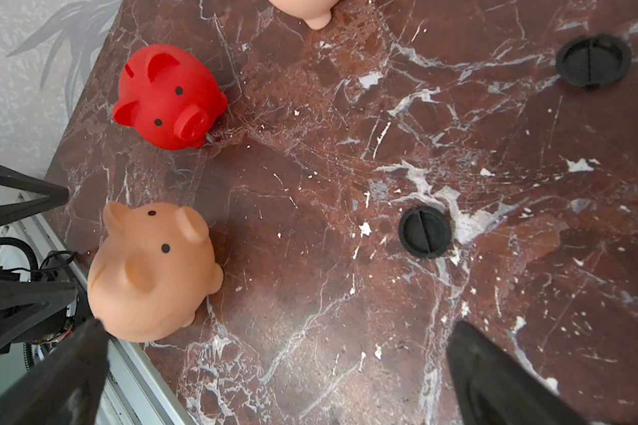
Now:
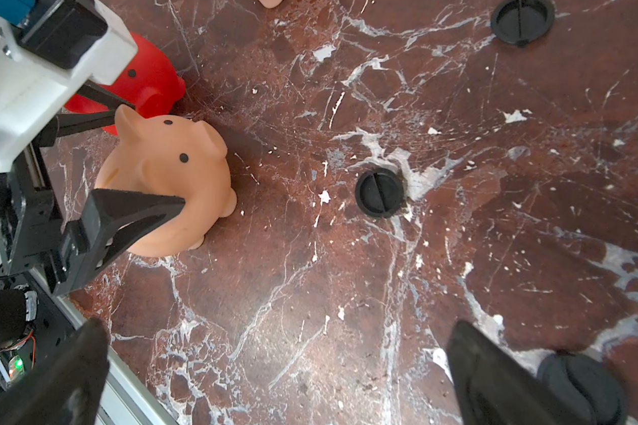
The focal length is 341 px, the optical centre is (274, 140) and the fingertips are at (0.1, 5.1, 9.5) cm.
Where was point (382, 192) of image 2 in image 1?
[427, 231]
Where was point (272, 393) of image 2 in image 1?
[302, 423]
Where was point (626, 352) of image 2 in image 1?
out of view
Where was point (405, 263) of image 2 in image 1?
[449, 309]
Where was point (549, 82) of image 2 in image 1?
[621, 131]
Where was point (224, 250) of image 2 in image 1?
[259, 271]
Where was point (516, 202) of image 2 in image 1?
[577, 259]
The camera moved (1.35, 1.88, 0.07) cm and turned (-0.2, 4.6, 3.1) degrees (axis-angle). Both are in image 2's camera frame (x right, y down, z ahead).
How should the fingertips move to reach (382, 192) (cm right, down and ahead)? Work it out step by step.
Same point in image 1: (427, 231)
Lens distortion: small, but non-square pixels can throw off triangulation
Depth ≈ 25.9 cm
Right of the camera ≈ 8.2 cm
Down from the camera ≈ 3.7 cm
From the fingertips = (right, down, depth) - fingertips = (8.2, 3.7, 25.9) - (0.1, 5.1, 9.5) = (8.1, -1.4, 16.4) cm
If I closed now, would that point be between the fingertips? no
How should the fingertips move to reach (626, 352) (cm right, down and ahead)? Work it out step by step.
Same point in image 1: out of view, so can't triangulate
Depth ≈ 17.7 cm
Right of the camera ≈ 18.4 cm
Down from the camera ≈ 10.3 cm
From the fingertips = (right, down, depth) - fingertips = (18.4, 10.3, 17.7) - (0.1, 5.1, 9.5) = (18.3, 5.2, 8.2) cm
If I closed now, would that point be between the fingertips? no
